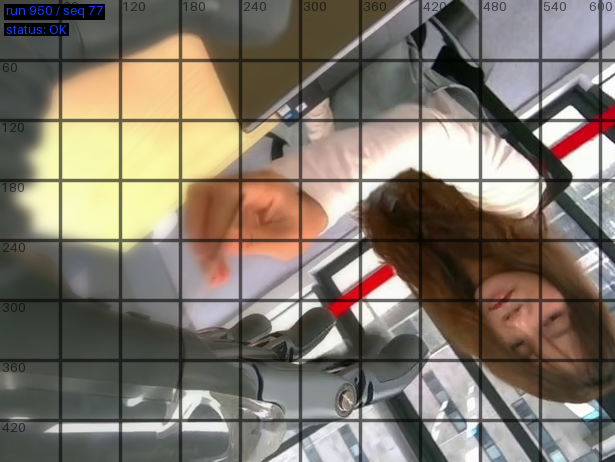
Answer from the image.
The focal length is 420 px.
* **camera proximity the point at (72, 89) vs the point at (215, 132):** The point at (72, 89).
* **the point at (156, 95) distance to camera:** 51.1 cm.
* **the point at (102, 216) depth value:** 63.0 cm.
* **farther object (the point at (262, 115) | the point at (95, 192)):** The point at (95, 192).
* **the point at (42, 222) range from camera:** 57.3 cm.
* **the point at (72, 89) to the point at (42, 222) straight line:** 22.3 cm.
